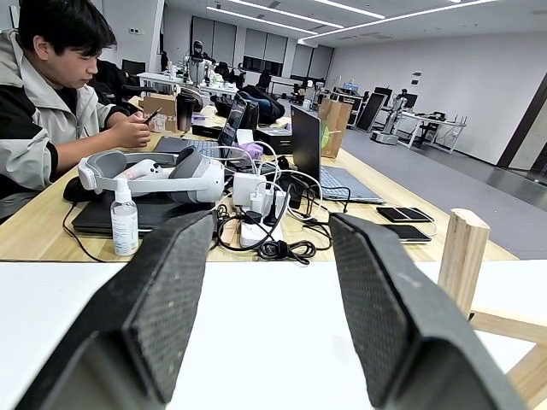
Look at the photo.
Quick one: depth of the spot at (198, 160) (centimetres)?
Approximately 58.6cm
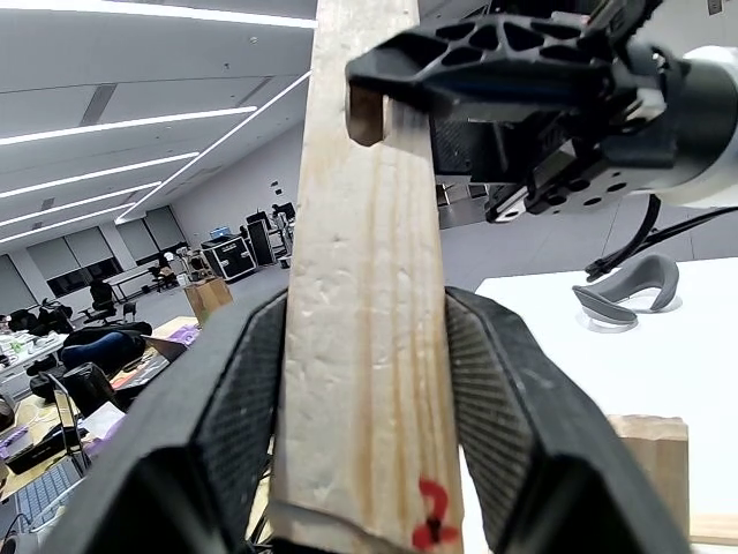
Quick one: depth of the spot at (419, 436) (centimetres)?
Approximately 7.0cm
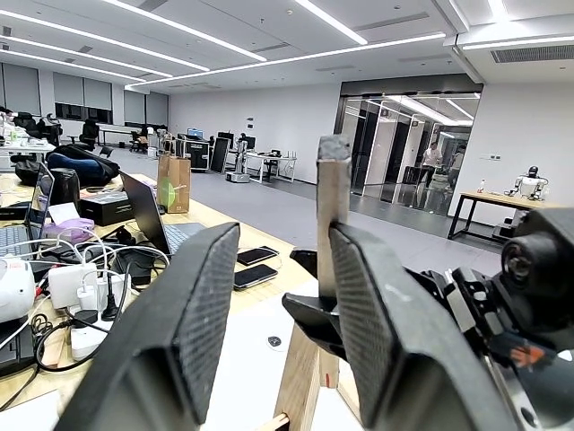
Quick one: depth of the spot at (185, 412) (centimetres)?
Approximately 6.2cm
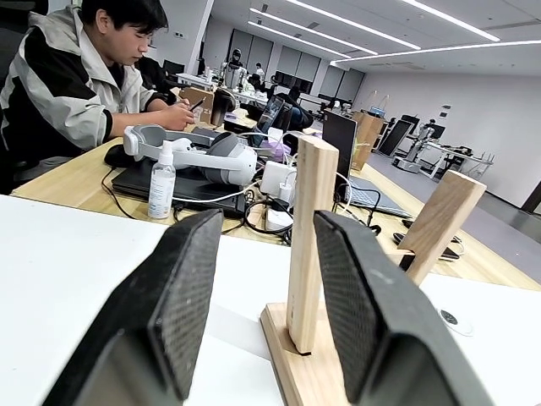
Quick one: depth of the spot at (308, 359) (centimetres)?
Approximately 25.0cm
